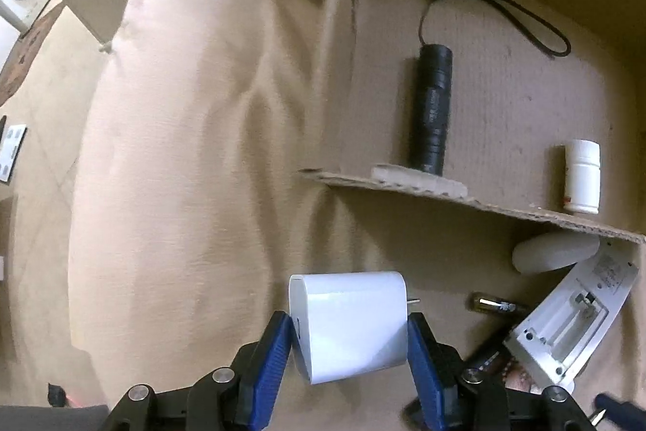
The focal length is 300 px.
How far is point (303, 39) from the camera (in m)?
0.153
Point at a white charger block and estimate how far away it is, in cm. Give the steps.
Location: (349, 327)
Edges: (347, 273), (351, 377)
Apparent size = √((351 - 347)² + (377 - 273)²) = 104 px
True size ≈ 3.7 cm
Depth = focal length · true size / apparent size = 300 · 3.7 / 104 = 10.7 cm
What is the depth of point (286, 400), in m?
0.134
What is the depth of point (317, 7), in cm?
15.7
